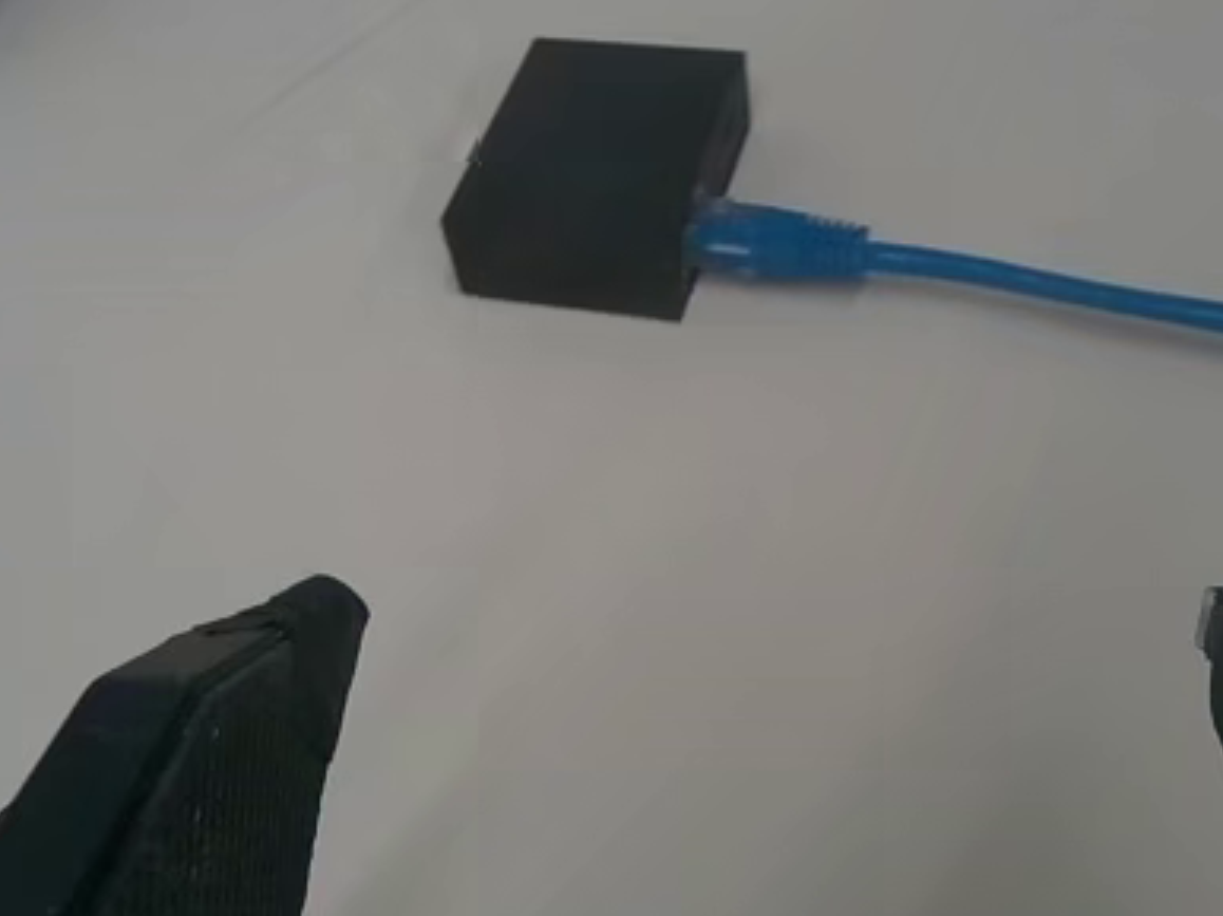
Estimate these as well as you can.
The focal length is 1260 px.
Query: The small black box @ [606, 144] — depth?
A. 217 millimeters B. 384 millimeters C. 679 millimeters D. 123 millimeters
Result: A.
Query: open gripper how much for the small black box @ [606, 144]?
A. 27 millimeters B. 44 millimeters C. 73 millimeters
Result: B.
